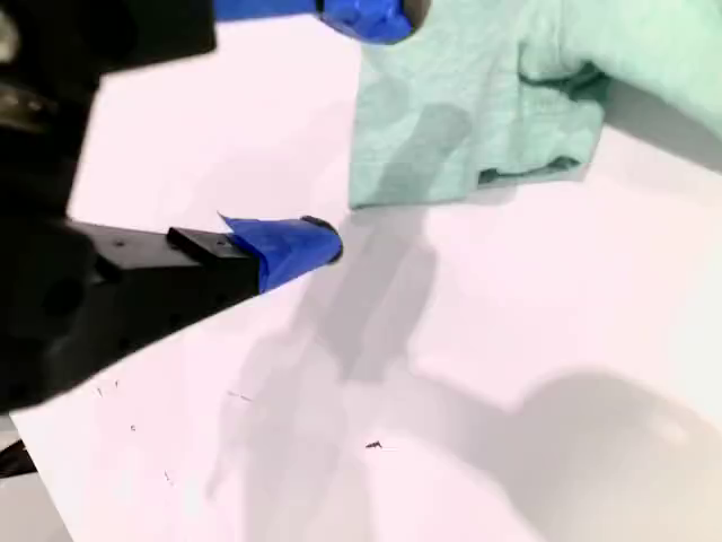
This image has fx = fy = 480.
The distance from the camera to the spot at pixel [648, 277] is 9.8 centimeters.
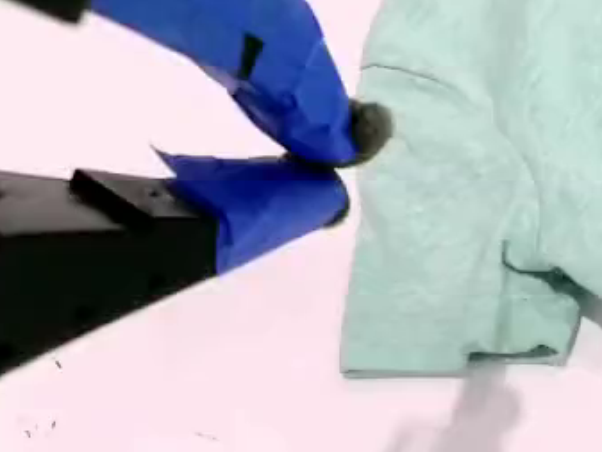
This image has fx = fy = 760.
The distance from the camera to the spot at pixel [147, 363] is 27.3 centimeters.
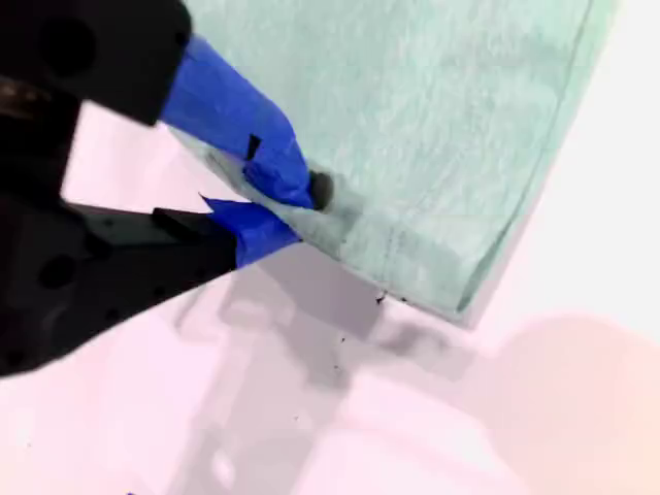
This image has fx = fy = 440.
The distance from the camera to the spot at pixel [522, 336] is 10.2 centimeters.
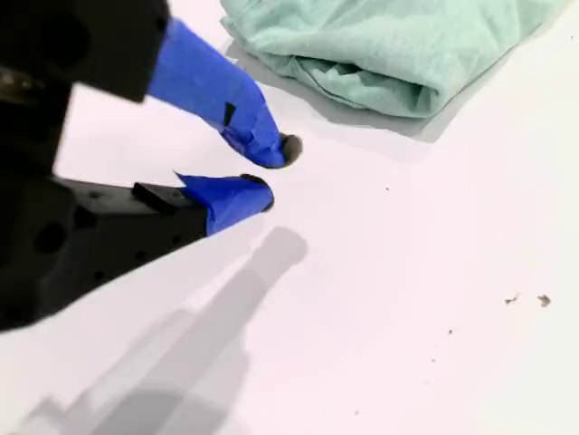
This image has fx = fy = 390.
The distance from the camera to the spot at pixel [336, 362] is 11.4 centimeters.
